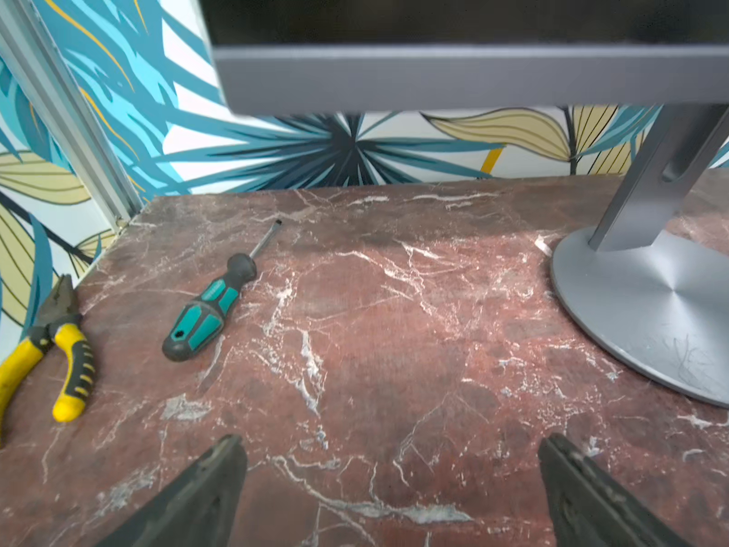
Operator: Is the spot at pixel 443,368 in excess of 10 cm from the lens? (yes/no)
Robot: Yes.
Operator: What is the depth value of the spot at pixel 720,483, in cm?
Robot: 15.9 cm.
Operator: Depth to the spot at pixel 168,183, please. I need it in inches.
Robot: The spot at pixel 168,183 sits about 17.6 in away.
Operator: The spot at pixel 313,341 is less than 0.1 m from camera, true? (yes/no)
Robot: No.
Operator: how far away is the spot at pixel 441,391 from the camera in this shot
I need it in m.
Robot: Depth: 0.211 m.
